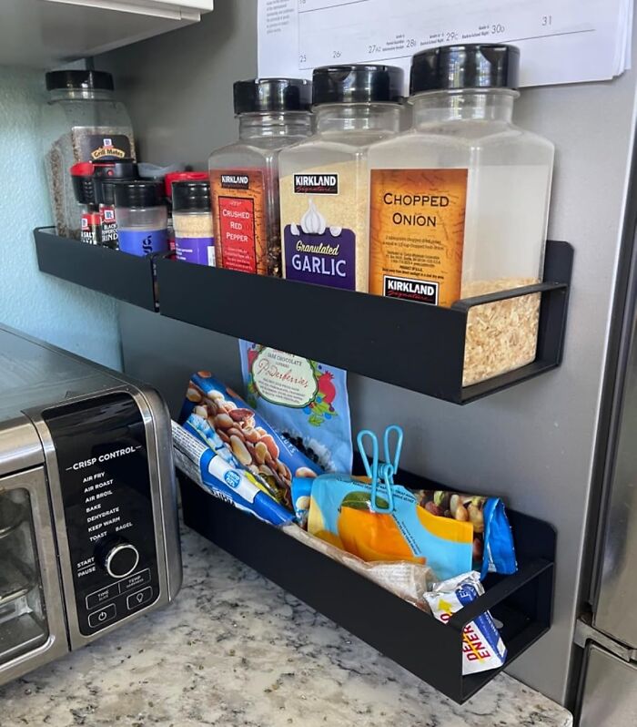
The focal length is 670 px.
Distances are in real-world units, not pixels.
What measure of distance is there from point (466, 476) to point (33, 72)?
849mm

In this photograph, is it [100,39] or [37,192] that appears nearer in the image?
[100,39]

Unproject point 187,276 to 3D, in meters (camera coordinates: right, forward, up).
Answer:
(-0.14, 0.71, 0.09)

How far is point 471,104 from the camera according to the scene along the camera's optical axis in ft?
1.73

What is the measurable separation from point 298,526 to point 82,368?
308 mm

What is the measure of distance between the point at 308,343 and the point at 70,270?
0.51 meters

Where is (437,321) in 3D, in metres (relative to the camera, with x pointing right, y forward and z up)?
(0.09, 0.48, 0.03)

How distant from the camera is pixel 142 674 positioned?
691 millimetres

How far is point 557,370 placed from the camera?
0.58 m

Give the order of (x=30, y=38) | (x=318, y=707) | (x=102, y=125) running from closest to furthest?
(x=318, y=707), (x=30, y=38), (x=102, y=125)

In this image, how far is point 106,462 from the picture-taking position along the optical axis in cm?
66

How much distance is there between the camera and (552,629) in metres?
0.64

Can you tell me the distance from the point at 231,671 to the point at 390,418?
31 centimetres

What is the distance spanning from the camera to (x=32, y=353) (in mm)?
852

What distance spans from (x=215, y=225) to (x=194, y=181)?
5cm

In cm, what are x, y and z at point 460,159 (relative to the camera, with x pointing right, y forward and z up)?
(10, 49, 15)

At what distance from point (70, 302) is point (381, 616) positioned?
2.48 feet

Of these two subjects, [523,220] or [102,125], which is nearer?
[523,220]

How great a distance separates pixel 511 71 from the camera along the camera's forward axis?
50 cm

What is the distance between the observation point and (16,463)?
0.60 metres

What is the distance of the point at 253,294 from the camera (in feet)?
2.08

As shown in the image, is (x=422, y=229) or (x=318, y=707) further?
(x=318, y=707)

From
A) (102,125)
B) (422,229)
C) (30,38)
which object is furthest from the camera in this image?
(102,125)
